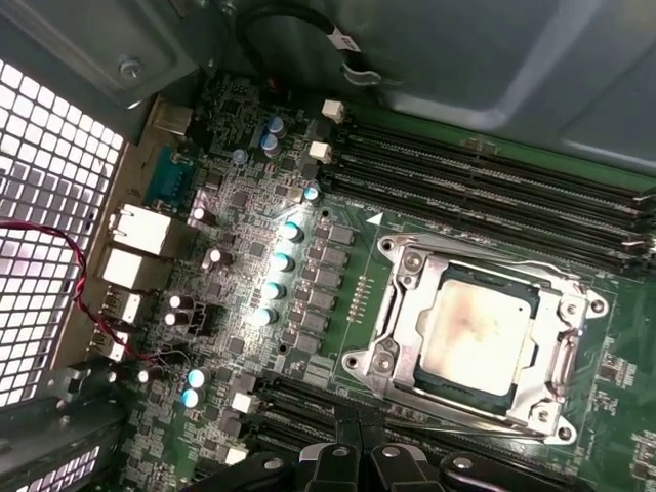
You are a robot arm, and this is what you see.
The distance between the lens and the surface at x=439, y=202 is 187 millimetres.
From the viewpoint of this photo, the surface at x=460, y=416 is 175 millimetres away.
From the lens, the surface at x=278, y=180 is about 198 millimetres away.
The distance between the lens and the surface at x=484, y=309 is 173 millimetres.
